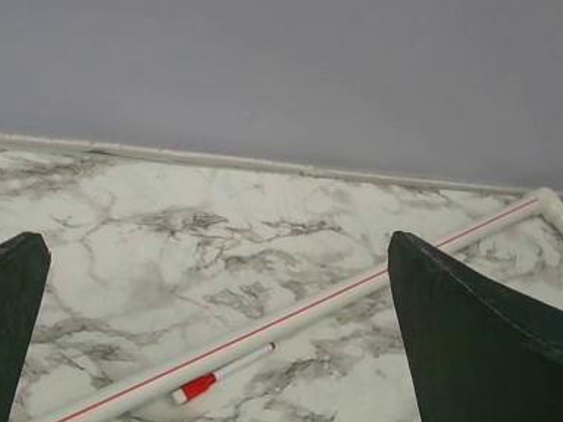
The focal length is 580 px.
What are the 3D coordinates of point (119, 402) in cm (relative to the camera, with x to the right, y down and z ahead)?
(-12.9, 15.2, 46.0)

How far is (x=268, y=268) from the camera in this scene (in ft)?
2.034

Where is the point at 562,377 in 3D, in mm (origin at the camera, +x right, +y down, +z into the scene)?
(33, 20, 72)

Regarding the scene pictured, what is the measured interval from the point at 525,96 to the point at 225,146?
365 millimetres

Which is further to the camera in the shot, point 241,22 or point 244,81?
point 244,81

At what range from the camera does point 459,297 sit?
103 millimetres

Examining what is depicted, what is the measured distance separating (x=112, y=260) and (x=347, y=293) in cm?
24.4

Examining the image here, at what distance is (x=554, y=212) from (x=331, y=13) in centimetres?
49.4

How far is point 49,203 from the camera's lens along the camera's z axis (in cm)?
55.9

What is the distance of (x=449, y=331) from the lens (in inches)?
4.29

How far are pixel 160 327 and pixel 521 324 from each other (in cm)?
47.8

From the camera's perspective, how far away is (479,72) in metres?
0.648

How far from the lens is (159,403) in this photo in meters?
0.496

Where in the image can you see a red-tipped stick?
(216,377)

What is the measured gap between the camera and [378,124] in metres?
0.693

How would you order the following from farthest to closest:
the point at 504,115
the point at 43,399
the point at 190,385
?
the point at 504,115 > the point at 190,385 > the point at 43,399

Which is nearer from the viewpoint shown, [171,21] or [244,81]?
[171,21]

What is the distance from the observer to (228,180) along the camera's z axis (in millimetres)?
668
